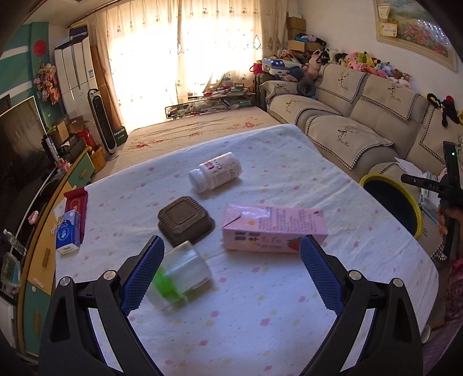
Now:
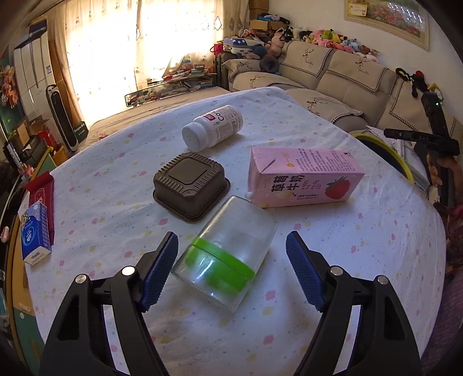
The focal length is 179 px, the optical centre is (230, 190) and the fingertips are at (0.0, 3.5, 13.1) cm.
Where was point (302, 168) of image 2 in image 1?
[260, 227]
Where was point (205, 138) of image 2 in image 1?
[203, 184]
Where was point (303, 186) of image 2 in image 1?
[263, 239]
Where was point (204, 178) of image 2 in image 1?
[191, 221]
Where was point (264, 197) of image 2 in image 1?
[231, 242]
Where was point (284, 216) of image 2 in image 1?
[248, 259]
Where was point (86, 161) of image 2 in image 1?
[114, 185]
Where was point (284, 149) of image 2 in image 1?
[253, 206]
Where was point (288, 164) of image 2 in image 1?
[250, 221]
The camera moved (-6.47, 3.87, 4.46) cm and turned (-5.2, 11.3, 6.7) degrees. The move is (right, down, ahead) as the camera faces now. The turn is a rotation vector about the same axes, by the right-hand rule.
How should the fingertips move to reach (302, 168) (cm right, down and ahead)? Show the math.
In image 1: (260, 227)
Lens distortion: small
Without the rotation = (260, 227) rotated by (5.2, -11.3, -6.7) degrees = (227, 208)
Parallax in x = 227 - 302 = -75 px
Pixels from centre = 227 - 230 = -3 px
Depth = (focal length * move right - pixels from centre * move ahead) / parallax = (179 * (-6.47) - (-3) * 4.46) / (-75) = (-1158.13 - (-13.38)) / (-75) = -1144.75 / (-75) = 15.3 cm
Right of the camera: about 6.6 cm
Down from the camera: about -2.0 cm
From the fingertips = (right, down, depth) - fingertips = (6.6, -2.0, 15.3) - (0.0, 3.5, 13.1) = (6.6, -5.5, 2.2) cm
Between the fingers? no
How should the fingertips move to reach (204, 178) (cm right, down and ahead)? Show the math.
In image 1: (191, 221)
Lens distortion: small
Without the rotation = (191, 221) rotated by (5.2, -11.3, -6.7) degrees = (156, 213)
Parallax in x = 156 - 204 = -48 px
Pixels from centre = 156 - 230 = -74 px
Depth = (focal length * move right - pixels from centre * move ahead) / parallax = (179 * (-6.47) - (-74) * 4.46) / (-48) = (-1158.13 - (-330.04)) / (-48) = -828.09 / (-48) = 17.3 cm
Right of the camera = (x - centre x) * depth / focal length = (204 - 230) * 17.3 / 179 = -2.5 cm
Down from the camera = (y - centre y) * depth / focal length = (178 - 190) * 17.3 / 179 = -1.2 cm
From the fingertips = (right, down, depth) - fingertips = (-2.5, -1.2, 17.3) - (0.0, 3.5, 13.1) = (-2.5, -4.7, 4.2) cm
Between the fingers? no
